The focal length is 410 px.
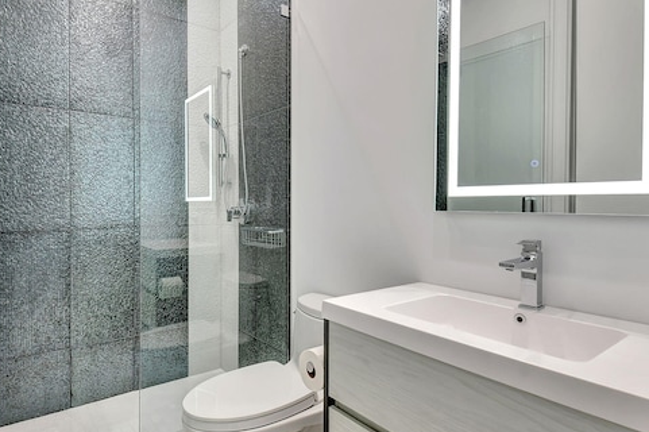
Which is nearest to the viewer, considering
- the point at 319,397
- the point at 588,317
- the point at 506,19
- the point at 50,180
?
the point at 588,317

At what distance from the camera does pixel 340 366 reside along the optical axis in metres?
1.02

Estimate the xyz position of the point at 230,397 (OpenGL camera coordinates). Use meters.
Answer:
(-0.33, -0.63, -1.38)

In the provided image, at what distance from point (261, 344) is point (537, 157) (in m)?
1.43

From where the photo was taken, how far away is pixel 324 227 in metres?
1.78

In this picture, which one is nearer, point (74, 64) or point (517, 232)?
point (517, 232)

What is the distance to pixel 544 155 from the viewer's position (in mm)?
1120

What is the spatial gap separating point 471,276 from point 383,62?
2.62 feet

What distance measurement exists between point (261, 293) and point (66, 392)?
1.06 metres

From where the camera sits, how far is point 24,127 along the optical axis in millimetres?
1751

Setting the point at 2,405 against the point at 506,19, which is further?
the point at 2,405

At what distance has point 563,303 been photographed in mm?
1074

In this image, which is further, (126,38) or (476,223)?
(126,38)

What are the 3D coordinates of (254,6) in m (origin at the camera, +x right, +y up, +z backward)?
(-0.35, 1.04, -2.00)

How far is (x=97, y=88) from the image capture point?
1.94m

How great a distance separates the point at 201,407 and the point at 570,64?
56.8 inches

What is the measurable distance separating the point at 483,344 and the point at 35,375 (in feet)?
6.58

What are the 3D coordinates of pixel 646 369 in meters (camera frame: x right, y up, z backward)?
(0.49, -0.24, -0.69)

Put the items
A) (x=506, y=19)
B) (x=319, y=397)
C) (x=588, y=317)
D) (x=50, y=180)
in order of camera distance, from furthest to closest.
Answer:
(x=50, y=180) > (x=319, y=397) > (x=506, y=19) > (x=588, y=317)

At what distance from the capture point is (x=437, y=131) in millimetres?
1326

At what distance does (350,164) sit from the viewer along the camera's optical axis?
164cm

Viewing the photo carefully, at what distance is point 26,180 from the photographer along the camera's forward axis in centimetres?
175

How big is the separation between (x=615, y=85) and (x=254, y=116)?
140 centimetres
